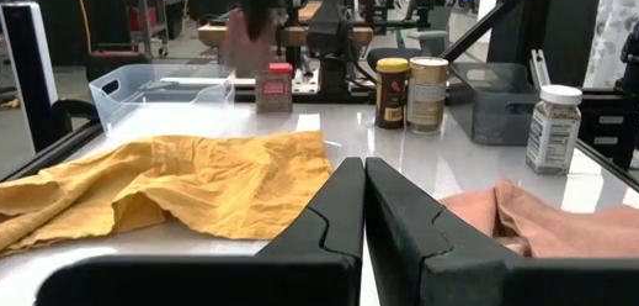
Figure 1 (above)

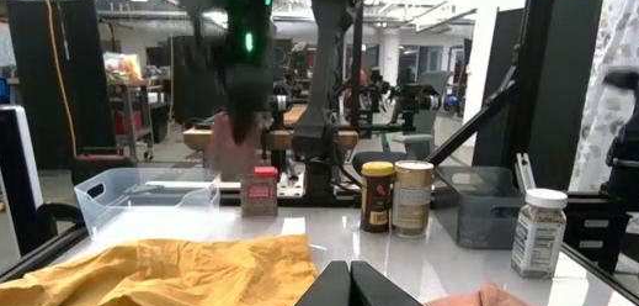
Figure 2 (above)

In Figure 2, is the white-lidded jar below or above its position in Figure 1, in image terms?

Below.

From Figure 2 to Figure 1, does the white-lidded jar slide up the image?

Yes.

